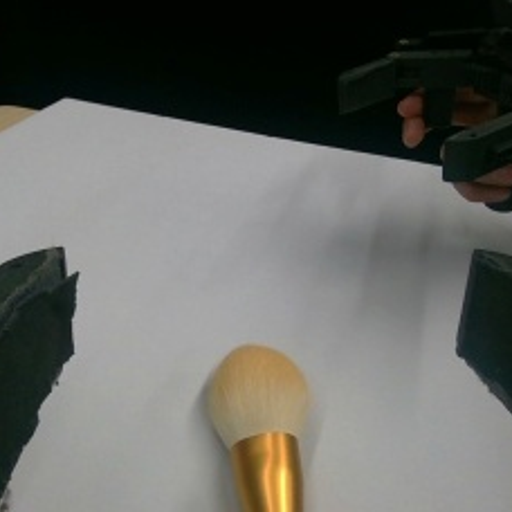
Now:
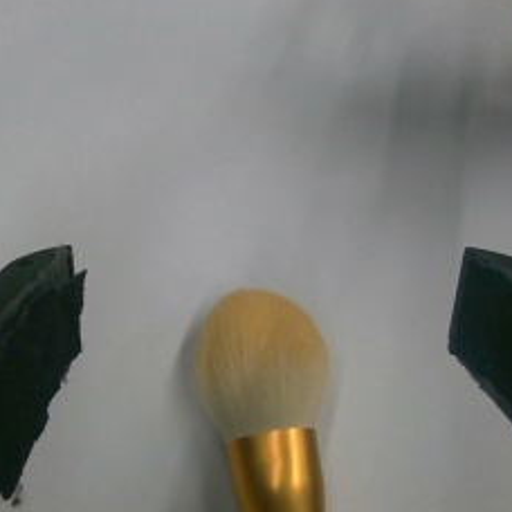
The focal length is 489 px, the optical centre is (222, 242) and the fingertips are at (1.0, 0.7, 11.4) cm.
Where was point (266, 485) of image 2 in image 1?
[259, 475]
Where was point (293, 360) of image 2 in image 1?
[280, 382]
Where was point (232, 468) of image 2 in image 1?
[233, 467]
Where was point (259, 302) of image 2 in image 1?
[258, 349]
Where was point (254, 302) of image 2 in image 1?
[254, 349]
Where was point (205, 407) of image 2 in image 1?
[215, 426]
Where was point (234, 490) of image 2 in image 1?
[235, 487]
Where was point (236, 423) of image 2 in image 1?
[237, 429]
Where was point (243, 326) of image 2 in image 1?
[245, 362]
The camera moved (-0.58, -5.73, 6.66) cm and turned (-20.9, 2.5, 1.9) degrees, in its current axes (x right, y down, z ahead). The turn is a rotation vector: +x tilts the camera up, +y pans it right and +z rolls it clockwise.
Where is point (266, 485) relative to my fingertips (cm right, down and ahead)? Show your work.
Match in image 1: (259, 475)
Lens distortion: small
Corrected for the turn = (259, 475) rotated by (20.9, -2.5, -1.9) degrees = (239, 280)
Disparity in y = 280 - 485 = -205 px
Pixels from centre = 280 - 242 = 38 px
Depth = (focal length · move down - pixels from centre · move ahead) / disparity = (489 · (-5.73) - 38 · 6.66) / (-205) = (-2801.97 - 253.08) / (-205) = -3055.05 / (-205) = 14.9 cm
Right of the camera = (x - centre x) · depth / focal length = (266 - 222) · 14.9 / 489 = 1.3 cm
Down from the camera = (y - centre y) · depth / focal length = (485 - 242) · 14.9 / 489 = 7.4 cm
Offset = (right, down, depth) - fingertips = (1.3, 7.4, 14.9) - (1.0, 0.7, 11.4) = (0.3, 6.7, 3.5) cm
Is that point where the fingertips would close? no
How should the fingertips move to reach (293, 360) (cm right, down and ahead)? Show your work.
Match in image 1: (280, 382)
Lens distortion: small
Corrected for the turn = (280, 382) rotated by (20.9, -2.5, -1.9) degrees = (258, 198)
Disparity in y = 198 - 360 = -162 px
Pixels from centre = 198 - 242 = -44 px
Depth = (focal length · move down - pixels from centre · move ahead) / disparity = (489 · (-5.73) - (-44) · 6.66) / (-162) = (-2801.97 - (-293.04)) / (-162) = -2508.93 / (-162) = 15.5 cm
Right of the camera = (x - centre x) · depth / focal length = (293 - 222) · 15.5 / 489 = 2.3 cm
Down from the camera = (y - centre y) · depth / focal length = (360 - 242) · 15.5 / 489 = 3.7 cm
Offset = (right, down, depth) - fingertips = (2.3, 3.7, 15.5) - (1.0, 0.7, 11.4) = (1.3, 3.0, 4.1) cm
Is that point where the fingertips would close? no
